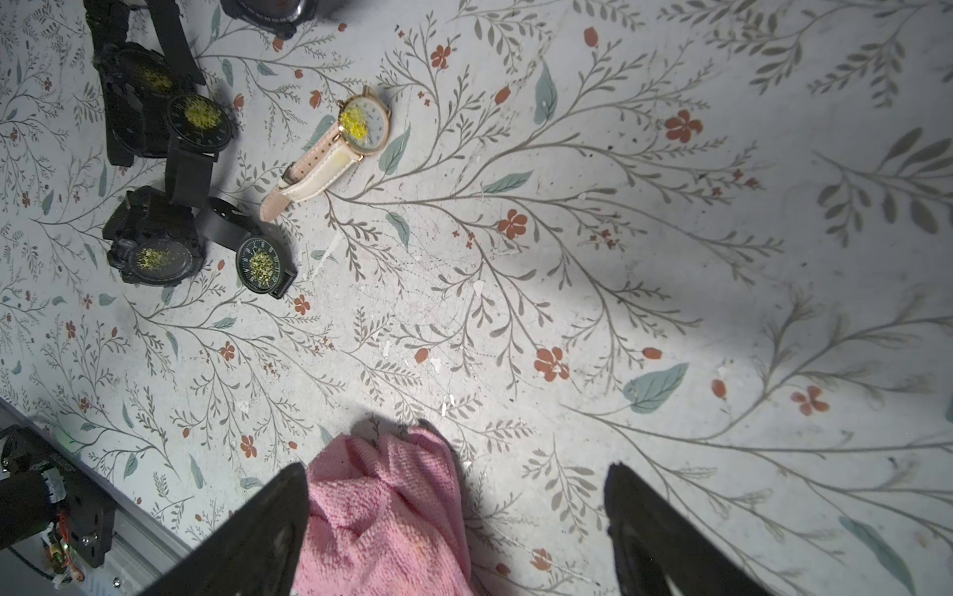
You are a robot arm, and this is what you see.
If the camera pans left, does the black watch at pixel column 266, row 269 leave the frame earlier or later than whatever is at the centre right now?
later
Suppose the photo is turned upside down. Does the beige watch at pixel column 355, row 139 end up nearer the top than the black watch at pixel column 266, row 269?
no
